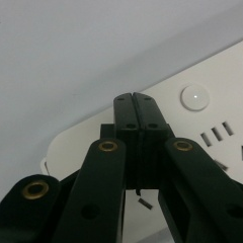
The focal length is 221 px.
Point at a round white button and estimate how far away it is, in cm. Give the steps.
Pixel: (194, 96)
Edge pixels: (180, 98), (209, 98)
Apparent size = 209 − 180 = 29 px
True size ≈ 1.5 cm
Distance = focal length × true size ÷ apparent size = 221 × 1.5 ÷ 29 = 11.4 cm
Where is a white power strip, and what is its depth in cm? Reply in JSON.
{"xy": [226, 117], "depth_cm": 11.6}
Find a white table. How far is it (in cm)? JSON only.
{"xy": [3, 76], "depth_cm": 17.2}
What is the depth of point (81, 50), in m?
0.170
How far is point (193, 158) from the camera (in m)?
0.070
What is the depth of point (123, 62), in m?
0.164
